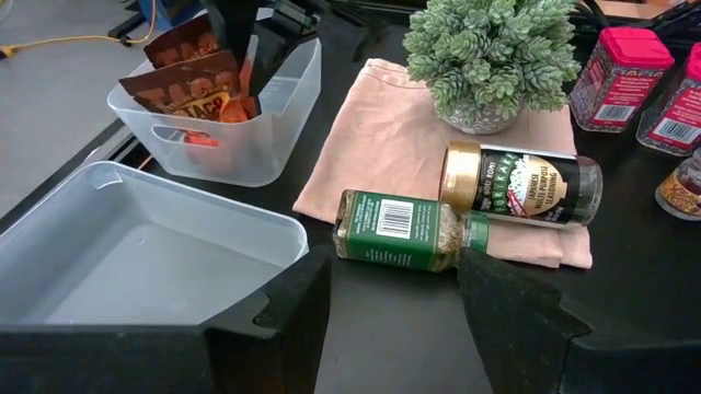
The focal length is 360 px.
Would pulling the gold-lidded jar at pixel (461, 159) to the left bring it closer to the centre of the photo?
yes
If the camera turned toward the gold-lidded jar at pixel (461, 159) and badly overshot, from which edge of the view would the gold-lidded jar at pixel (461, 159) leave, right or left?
left
